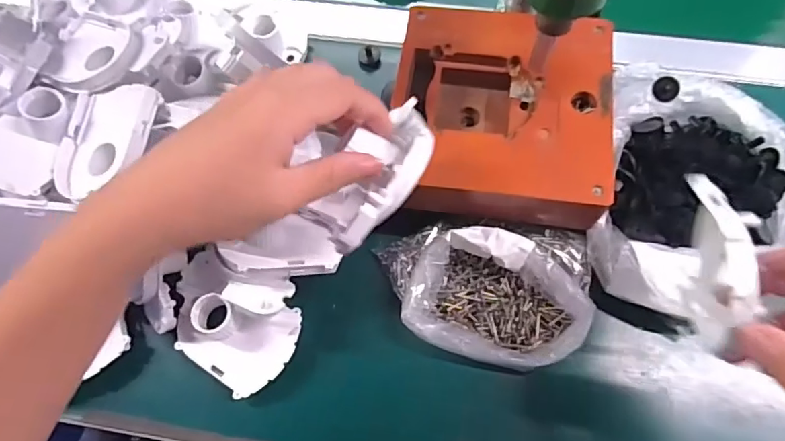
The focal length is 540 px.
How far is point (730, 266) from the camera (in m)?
0.23
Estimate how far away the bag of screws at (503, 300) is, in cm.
37.2
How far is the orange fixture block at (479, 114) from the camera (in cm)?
40.0
